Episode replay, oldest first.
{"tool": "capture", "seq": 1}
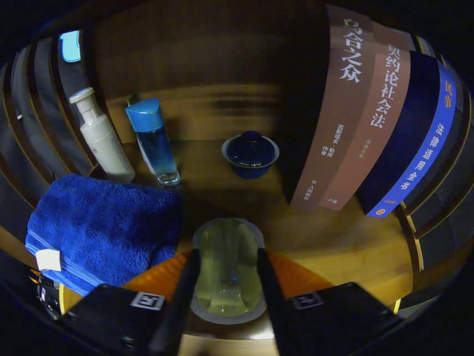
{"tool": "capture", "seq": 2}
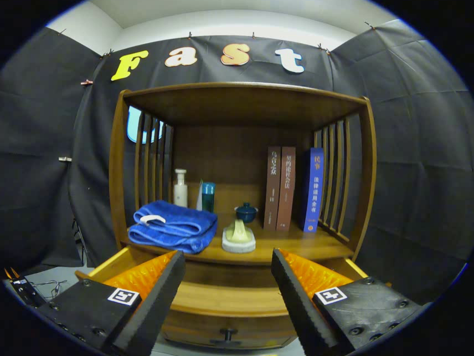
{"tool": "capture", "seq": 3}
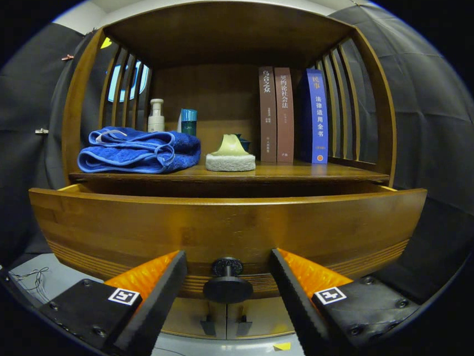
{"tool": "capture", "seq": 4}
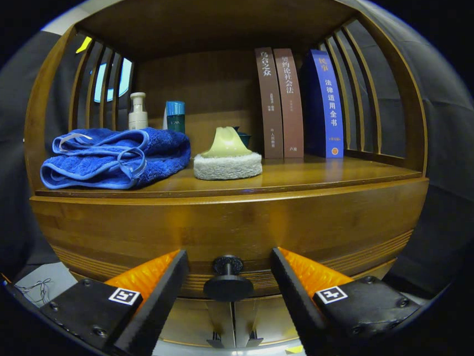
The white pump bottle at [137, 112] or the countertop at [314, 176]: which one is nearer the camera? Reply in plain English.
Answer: The countertop is closest.
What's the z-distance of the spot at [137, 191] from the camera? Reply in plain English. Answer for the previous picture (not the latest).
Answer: That's 22.1 cm.
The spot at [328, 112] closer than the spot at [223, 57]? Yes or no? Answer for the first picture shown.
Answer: yes
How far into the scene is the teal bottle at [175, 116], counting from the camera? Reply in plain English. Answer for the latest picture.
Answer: It's 32.5 cm away.
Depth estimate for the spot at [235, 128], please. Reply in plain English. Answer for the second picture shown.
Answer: Around 64.8 cm.
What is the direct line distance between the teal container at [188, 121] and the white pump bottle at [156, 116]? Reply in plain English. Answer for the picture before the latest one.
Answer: Straight line: 8.9 cm.
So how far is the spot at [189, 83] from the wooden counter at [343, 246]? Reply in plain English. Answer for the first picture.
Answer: About 34.1 cm, straight-line.
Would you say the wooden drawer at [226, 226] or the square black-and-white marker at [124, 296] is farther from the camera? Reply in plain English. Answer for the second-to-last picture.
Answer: I think the wooden drawer.
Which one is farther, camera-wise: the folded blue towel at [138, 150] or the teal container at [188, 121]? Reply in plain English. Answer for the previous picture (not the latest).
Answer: The teal container lies farther out.
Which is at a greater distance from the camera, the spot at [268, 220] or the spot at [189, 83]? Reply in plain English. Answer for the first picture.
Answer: The spot at [189, 83] is farther.
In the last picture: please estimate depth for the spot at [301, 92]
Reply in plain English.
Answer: Close to 37.7 cm.
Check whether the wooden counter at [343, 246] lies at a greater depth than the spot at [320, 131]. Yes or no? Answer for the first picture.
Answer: yes
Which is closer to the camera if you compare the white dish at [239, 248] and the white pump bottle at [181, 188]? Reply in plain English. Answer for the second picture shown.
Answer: Looks like the white dish.
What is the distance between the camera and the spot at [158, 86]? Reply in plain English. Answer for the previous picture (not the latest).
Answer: 49.7 cm from the camera.
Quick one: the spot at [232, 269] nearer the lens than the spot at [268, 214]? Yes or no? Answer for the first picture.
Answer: yes
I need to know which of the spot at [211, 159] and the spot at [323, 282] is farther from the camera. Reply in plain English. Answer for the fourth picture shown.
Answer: The spot at [211, 159] is farther.
